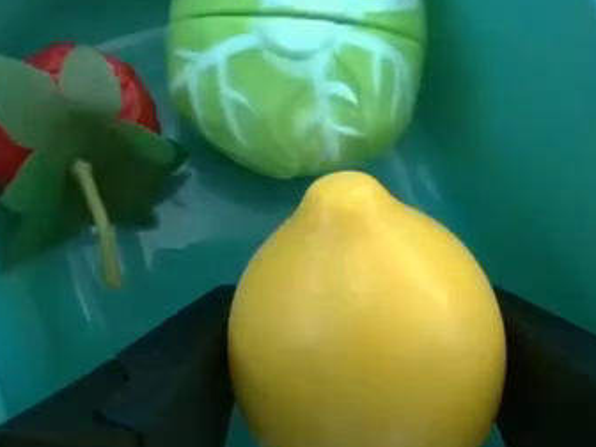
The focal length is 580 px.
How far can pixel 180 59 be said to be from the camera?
10.1 centimetres

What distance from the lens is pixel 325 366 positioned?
3.23 inches

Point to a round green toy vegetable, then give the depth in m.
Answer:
(297, 34), 0.093 m

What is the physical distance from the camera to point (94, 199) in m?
0.103

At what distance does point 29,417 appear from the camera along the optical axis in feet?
0.202

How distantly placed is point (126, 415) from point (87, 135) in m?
0.055

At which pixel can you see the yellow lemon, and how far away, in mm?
(368,337), 81 mm

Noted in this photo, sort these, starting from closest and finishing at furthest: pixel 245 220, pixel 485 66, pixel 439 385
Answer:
pixel 439 385, pixel 485 66, pixel 245 220

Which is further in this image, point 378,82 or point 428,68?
point 428,68

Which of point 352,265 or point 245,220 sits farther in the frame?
point 245,220

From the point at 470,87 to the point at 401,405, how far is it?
6.4cm

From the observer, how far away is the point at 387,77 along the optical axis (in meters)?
0.098

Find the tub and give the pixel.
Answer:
(589,158)

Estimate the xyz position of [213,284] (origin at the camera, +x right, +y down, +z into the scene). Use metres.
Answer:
(-0.018, 0.013, 0.124)

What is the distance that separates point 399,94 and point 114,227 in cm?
6.5

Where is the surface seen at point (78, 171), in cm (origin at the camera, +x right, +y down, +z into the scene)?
(-3.8, -0.9, 10.1)

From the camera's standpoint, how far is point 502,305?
95 mm

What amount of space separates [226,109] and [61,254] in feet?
0.161

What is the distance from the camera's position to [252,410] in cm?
8.9

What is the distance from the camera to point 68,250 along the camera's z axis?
0.120 meters
